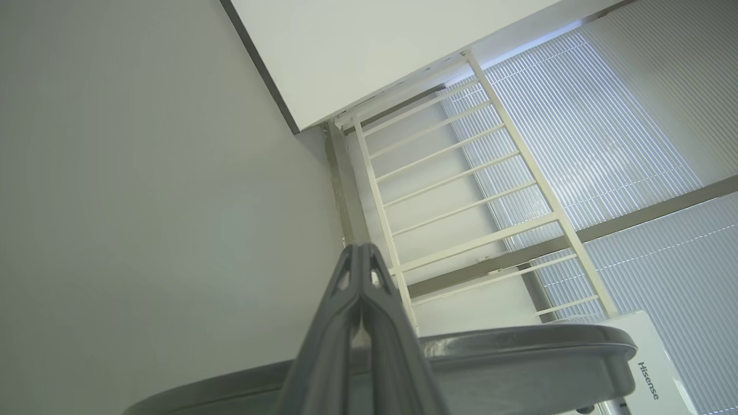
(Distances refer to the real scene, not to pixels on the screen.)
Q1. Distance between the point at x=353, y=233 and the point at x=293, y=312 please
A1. about 574 millimeters

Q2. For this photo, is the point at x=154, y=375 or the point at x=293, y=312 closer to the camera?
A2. the point at x=154, y=375

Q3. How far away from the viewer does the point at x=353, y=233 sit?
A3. about 1385 millimeters

